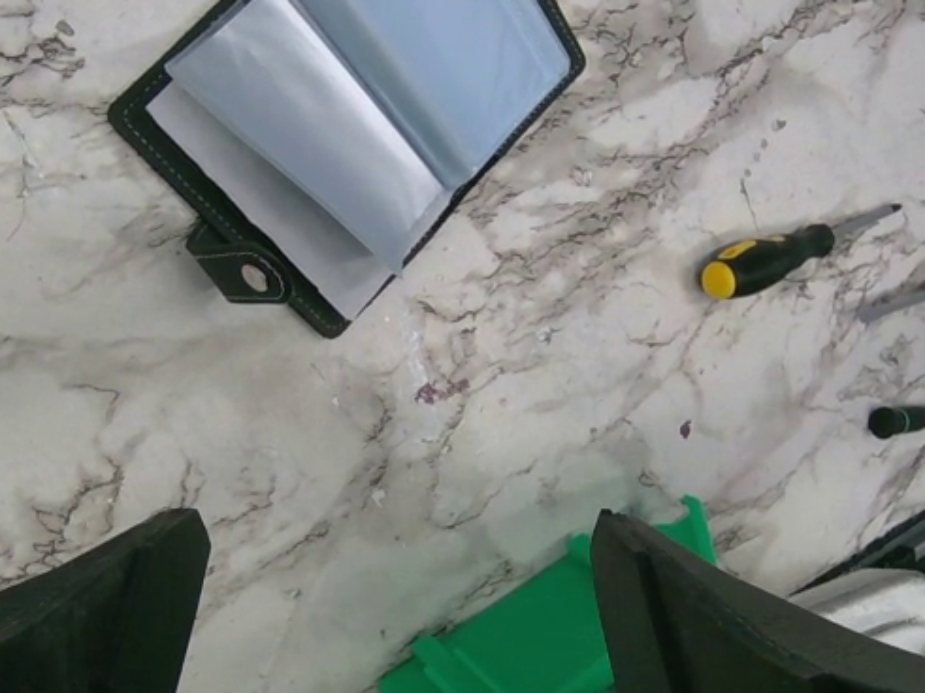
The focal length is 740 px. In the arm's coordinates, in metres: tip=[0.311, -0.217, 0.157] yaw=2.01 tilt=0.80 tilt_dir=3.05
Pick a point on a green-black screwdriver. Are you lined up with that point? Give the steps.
Green-black screwdriver: pixel (886, 422)
Spot straight below the gripper: (233, 418)
Offset right in the image ≈ 0.386 m
Offset up in the image ≈ -0.034 m
Image right, in the arm's axes = (cos(yaw), sin(yaw)) = (cos(2.01), sin(2.01)) = (-0.425, 0.905)
Image up, in the arm's axes = (-sin(yaw), cos(yaw)) = (-0.905, -0.425)
Move = offset right * image right + offset up * image up = 0.386 * (-0.425, 0.905) + (-0.034) * (-0.905, -0.425) = (-0.133, 0.364) m
Goal = tip + move = (0.311, -0.217) + (-0.133, 0.364) = (0.178, 0.147) m
Distance to move = sqrt((-0.133)^2 + 0.364^2) = 0.388 m
Lined up (within 0.02 m)? 0.388 >= 0.02, so no
